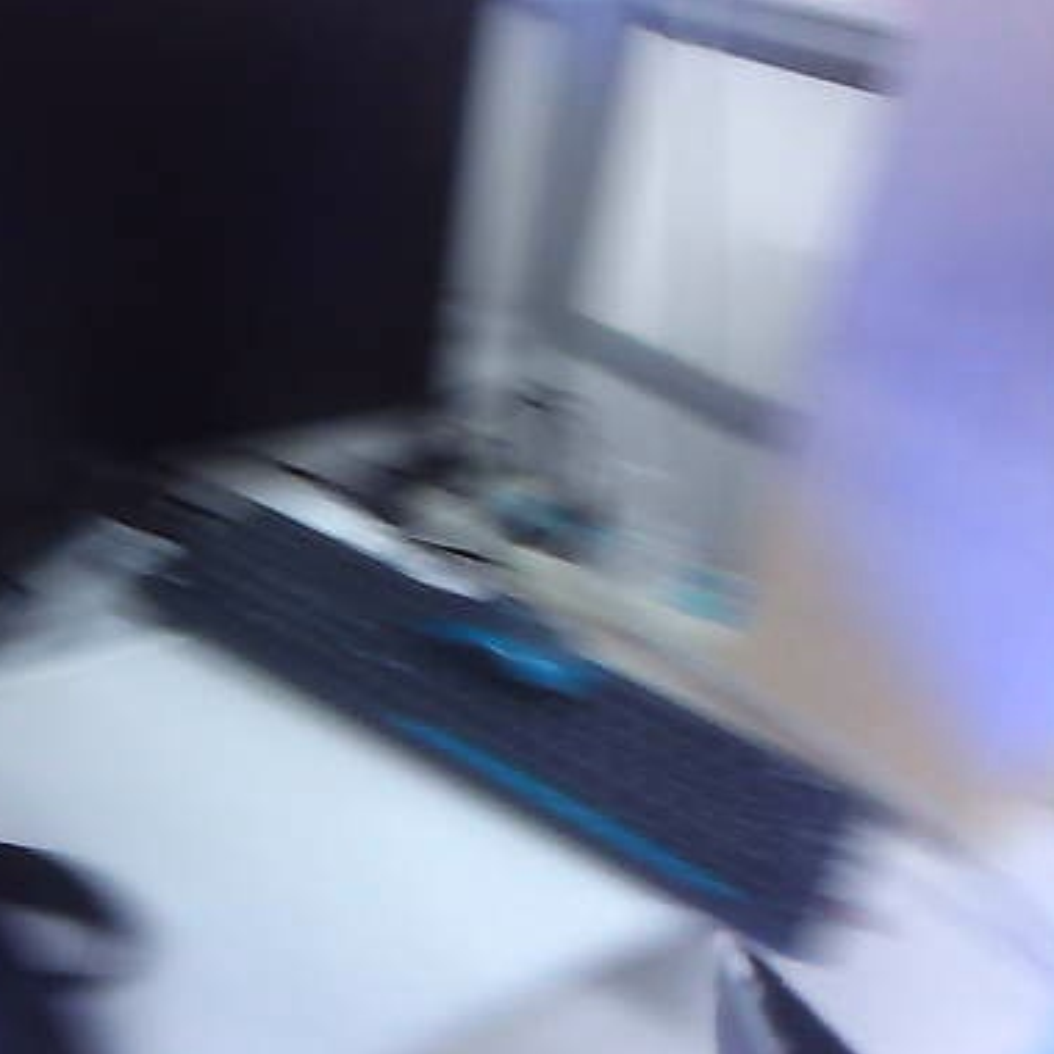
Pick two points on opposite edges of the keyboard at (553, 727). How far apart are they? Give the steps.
Physical size: about 43.1 cm
Opposite edges: (183, 524), (827, 878)
Size in pixels = sqrt((827 - 183)^2 + (878 - 524)^2) = 735 px
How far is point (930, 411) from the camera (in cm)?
72.9
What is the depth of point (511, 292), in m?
1.076
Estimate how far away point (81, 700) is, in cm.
68.8
